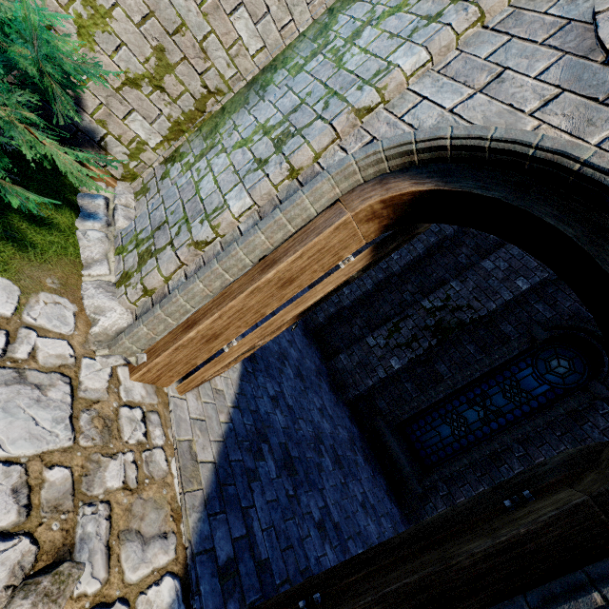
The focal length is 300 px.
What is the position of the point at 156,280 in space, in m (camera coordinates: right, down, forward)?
(-1.18, -0.19, 2.43)

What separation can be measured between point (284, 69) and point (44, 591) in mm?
4185

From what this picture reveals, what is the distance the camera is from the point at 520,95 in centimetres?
163

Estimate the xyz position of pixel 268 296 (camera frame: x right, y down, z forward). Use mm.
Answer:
(-264, -60, 2254)

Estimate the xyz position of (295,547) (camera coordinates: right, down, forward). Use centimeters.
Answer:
(-8, 218, 273)

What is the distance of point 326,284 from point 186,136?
2726mm

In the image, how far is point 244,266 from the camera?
2.09 m

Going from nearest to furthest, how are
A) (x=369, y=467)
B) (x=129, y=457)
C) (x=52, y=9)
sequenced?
(x=129, y=457), (x=52, y=9), (x=369, y=467)

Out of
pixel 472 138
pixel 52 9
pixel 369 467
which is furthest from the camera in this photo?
pixel 369 467

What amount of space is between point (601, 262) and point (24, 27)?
320 cm

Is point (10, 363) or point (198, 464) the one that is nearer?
point (10, 363)

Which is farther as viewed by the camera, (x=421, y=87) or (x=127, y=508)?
(x=421, y=87)

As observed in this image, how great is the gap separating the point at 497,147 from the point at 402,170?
53 centimetres

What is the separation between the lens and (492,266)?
648 centimetres

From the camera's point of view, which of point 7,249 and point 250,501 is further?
point 250,501

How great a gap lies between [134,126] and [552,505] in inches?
177

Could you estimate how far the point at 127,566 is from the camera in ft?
5.30

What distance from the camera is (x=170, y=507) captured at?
2.01 m

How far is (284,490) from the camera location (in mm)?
3094

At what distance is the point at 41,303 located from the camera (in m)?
2.12

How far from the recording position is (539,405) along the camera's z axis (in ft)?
19.1

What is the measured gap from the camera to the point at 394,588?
3.77 ft

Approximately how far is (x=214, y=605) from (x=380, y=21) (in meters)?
4.16
